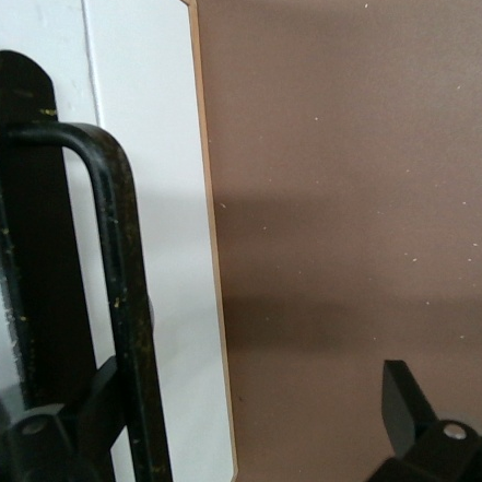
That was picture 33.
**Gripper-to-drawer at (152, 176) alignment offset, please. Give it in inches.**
Move 2.2 in to the left and 3.2 in up to align with the drawer at (152, 176).

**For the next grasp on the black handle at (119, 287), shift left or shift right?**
Looks like left.

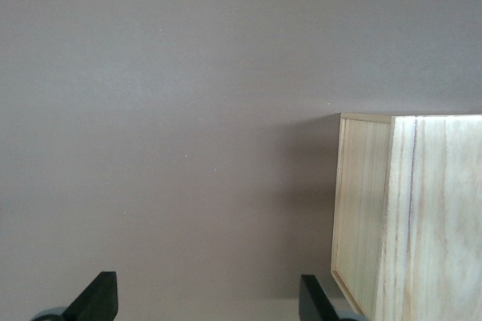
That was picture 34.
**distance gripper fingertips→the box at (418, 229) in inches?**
Approximately 15.4 in.

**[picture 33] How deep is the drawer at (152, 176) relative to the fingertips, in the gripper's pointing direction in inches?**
About 2.1 in along the axis.

